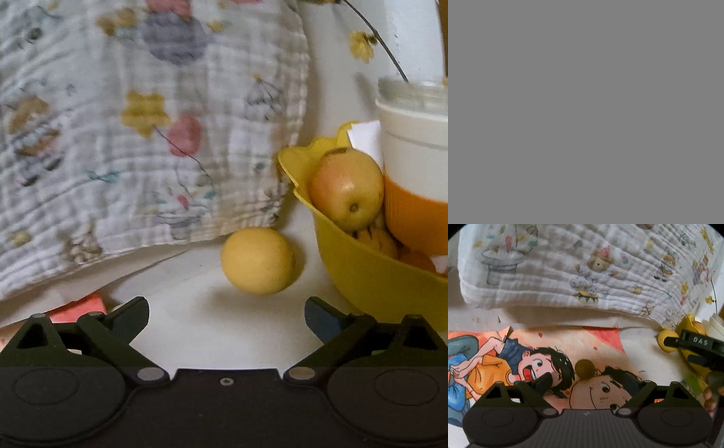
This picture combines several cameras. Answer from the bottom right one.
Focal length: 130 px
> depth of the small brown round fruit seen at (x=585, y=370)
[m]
~0.177m.
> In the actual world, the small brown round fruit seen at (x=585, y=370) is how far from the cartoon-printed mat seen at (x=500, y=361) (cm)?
~12.3cm.
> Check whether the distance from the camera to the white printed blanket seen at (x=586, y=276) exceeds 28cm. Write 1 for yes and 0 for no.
0
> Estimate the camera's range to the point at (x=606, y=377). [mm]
~186mm.
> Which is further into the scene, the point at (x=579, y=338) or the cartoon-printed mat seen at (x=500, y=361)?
The point at (x=579, y=338).
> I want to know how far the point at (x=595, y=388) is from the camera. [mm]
~167mm.
